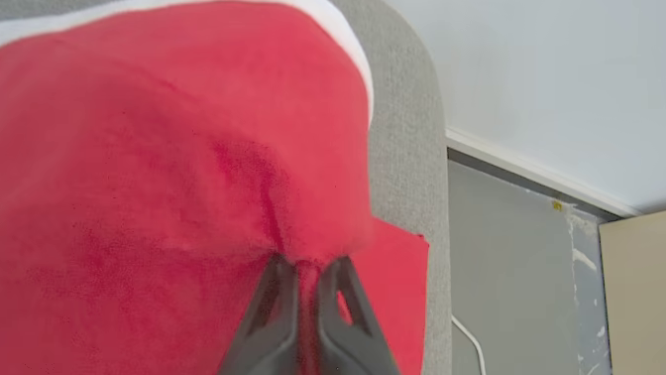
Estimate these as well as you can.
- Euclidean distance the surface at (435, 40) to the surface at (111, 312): 50.4 cm
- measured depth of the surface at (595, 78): 59.9 cm
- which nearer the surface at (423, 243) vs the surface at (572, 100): the surface at (423, 243)
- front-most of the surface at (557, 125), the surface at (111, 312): the surface at (111, 312)
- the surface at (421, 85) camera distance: 39.6 cm
